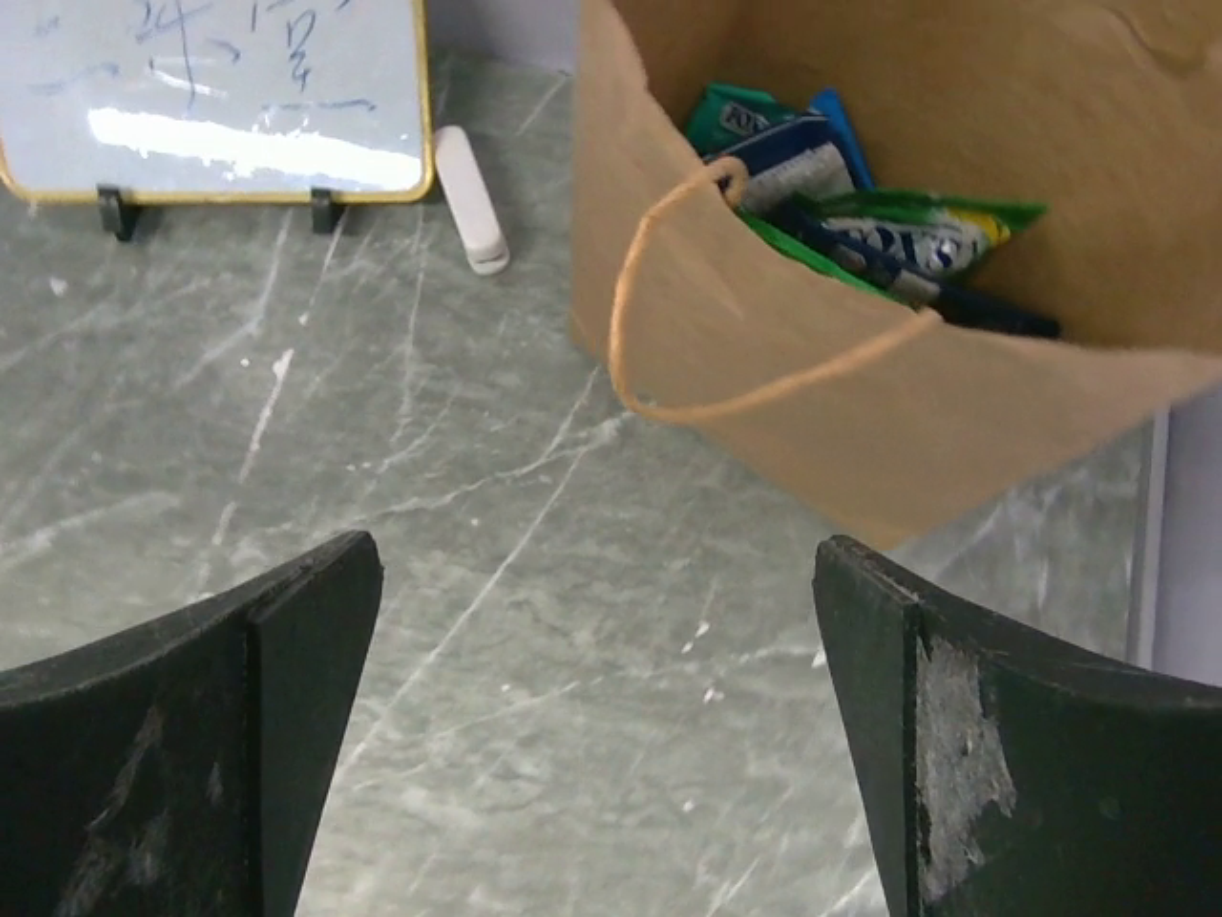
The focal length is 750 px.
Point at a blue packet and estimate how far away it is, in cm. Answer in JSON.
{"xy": [795, 157], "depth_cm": 37.4}
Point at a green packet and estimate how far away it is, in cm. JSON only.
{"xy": [940, 234], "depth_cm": 40.8}
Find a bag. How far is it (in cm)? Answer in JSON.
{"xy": [898, 419], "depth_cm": 28.8}
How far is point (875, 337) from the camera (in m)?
0.225
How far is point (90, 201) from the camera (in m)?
0.527
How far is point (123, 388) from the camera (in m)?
0.518
